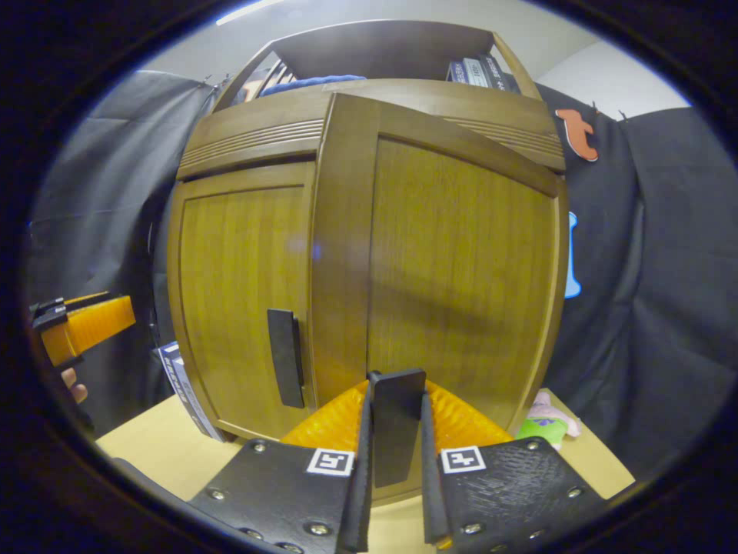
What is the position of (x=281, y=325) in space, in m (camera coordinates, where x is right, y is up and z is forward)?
(-0.090, -0.055, 0.236)

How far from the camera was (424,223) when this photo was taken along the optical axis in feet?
0.481

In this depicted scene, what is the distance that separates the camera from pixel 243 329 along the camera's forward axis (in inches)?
10.86

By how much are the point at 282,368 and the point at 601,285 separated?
0.889 metres

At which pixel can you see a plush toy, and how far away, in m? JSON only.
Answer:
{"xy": [548, 422], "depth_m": 0.325}

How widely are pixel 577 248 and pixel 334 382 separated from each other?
30.49 inches

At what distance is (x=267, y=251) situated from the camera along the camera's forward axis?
262mm

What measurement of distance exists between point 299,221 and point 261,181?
0.082 metres

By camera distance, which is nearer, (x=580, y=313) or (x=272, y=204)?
(x=272, y=204)

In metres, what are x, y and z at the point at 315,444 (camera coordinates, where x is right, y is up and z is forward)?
(-0.023, -0.072, 0.073)

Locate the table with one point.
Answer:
[148, 446]

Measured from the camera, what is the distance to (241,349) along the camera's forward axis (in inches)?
11.02

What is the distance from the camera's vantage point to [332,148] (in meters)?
0.125

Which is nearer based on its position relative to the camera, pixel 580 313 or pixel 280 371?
pixel 280 371

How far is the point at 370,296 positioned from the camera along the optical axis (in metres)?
0.143

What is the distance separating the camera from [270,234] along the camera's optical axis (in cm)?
25.9

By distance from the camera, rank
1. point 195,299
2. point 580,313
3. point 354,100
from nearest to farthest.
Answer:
point 354,100
point 195,299
point 580,313

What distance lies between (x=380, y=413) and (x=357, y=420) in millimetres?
20

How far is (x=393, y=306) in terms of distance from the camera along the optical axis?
0.483 ft
